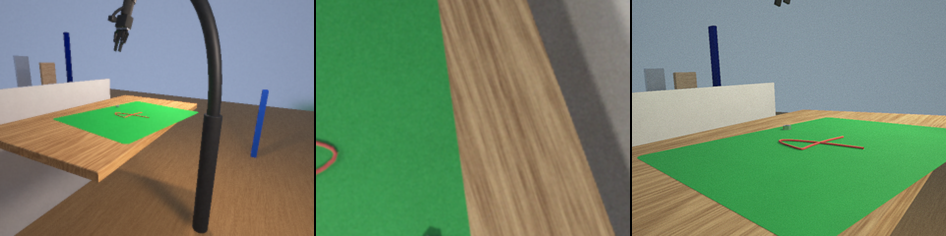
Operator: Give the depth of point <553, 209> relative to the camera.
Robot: roughly 0.45 m
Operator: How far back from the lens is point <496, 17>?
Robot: roughly 0.47 m
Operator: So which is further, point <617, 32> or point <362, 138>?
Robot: point <617, 32>
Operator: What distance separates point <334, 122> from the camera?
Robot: roughly 0.41 m
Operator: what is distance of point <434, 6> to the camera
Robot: roughly 0.45 m
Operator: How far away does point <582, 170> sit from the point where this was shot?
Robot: roughly 0.47 m
